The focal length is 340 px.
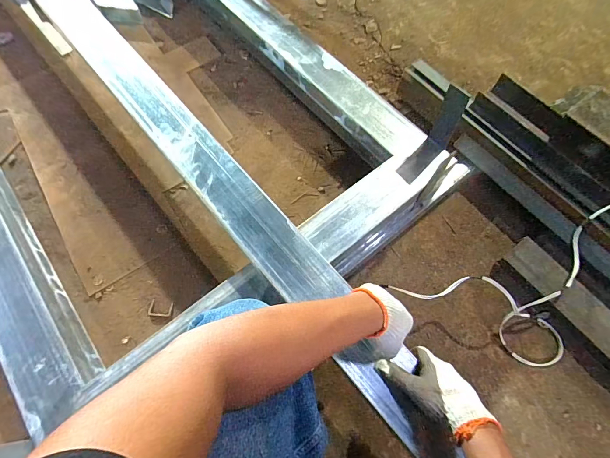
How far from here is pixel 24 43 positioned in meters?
1.116

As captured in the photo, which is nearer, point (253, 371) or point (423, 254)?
point (253, 371)

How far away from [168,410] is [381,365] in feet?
1.232

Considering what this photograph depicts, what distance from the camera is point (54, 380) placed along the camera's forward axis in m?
0.583

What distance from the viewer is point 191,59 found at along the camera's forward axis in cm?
110.0

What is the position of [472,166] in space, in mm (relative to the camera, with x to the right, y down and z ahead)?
(419, -156, 849)

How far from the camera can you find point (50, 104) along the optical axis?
102.3cm

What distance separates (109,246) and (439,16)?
1205 mm

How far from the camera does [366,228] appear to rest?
685 millimetres

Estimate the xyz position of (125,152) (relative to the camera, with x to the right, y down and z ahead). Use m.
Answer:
(-0.497, -0.213, 0.941)

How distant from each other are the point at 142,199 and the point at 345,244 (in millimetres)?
558

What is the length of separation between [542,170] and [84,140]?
1185mm

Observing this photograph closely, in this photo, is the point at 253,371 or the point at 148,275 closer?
the point at 253,371

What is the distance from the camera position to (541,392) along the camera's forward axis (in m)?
0.712

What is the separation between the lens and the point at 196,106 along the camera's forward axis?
101.7 centimetres

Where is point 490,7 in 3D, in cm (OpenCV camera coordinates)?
(60.7, -72.6, 111.1)

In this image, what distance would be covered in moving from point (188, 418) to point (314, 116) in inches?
34.86

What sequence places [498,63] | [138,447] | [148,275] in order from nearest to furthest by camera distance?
[138,447] → [148,275] → [498,63]

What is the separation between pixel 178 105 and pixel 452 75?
0.799 meters

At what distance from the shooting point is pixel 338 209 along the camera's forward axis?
2.303ft

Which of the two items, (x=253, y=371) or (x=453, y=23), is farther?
(x=453, y=23)

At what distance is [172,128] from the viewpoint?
700 millimetres

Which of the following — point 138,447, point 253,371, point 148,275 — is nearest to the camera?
point 138,447
